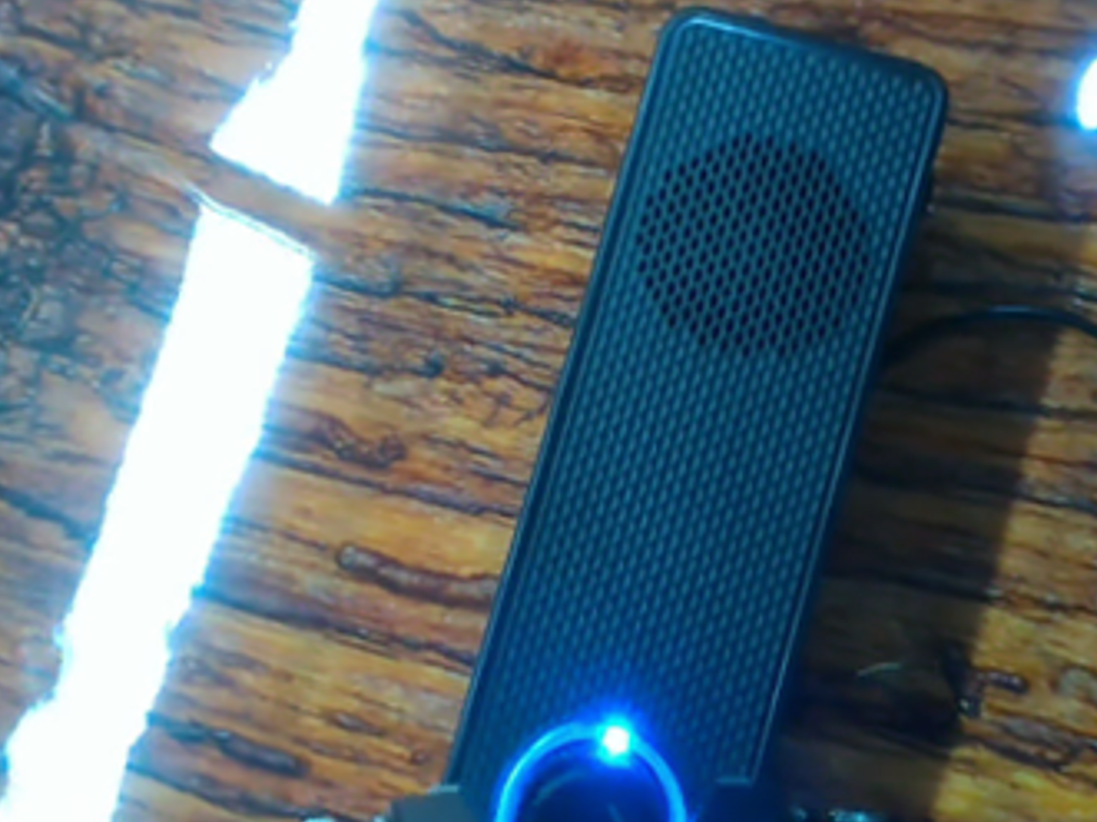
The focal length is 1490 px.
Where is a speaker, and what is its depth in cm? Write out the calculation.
Pixel: (664, 558)
Edges: (614, 736), (817, 42)
Apparent span = √((817 - 614)² + (736 - 42)²) = 723 px
Actual span ≈ 13.9 cm
Distance = focal length · actual span / apparent span = 1490 · 13.9 / 723 = 28.6 cm
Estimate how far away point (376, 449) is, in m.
0.360
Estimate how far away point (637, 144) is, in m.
0.293
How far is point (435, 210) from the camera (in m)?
0.366
